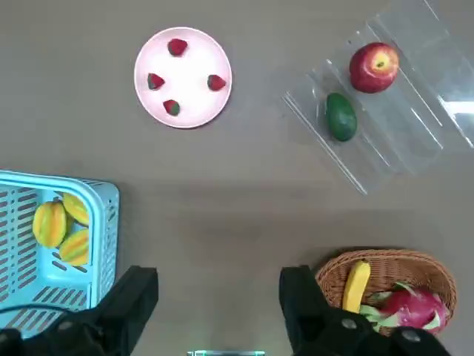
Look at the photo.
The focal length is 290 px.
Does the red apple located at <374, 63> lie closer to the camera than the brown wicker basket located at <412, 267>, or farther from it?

closer

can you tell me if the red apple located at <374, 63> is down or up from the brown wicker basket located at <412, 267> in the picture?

up

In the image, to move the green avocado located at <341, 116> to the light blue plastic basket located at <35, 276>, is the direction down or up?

down

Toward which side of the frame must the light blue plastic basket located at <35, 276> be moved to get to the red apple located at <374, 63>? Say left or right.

right

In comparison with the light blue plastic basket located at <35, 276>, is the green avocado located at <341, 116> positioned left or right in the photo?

right

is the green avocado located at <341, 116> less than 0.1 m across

yes

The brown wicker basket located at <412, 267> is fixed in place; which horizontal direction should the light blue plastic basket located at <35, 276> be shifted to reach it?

right

